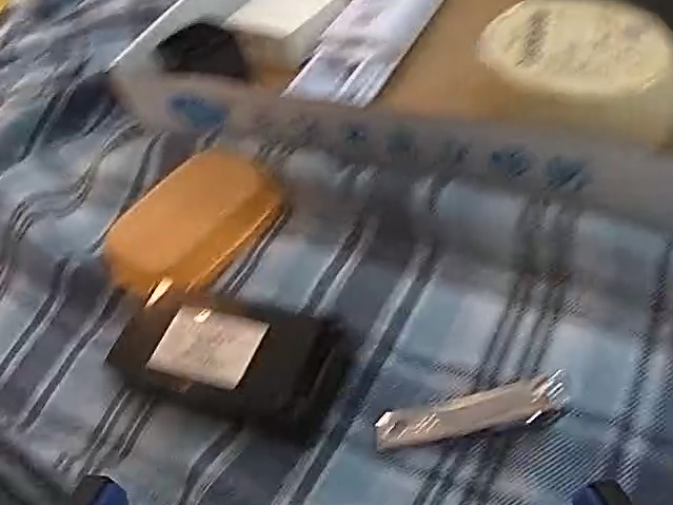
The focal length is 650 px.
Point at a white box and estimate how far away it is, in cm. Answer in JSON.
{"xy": [289, 14], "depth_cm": 28.5}
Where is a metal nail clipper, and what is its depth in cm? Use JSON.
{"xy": [468, 414], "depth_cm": 16.5}
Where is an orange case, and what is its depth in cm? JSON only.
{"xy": [194, 219], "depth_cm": 21.4}
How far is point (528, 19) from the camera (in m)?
0.20
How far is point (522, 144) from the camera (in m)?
0.19
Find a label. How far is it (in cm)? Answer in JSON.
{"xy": [231, 356], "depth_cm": 17.8}
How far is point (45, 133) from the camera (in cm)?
29.9
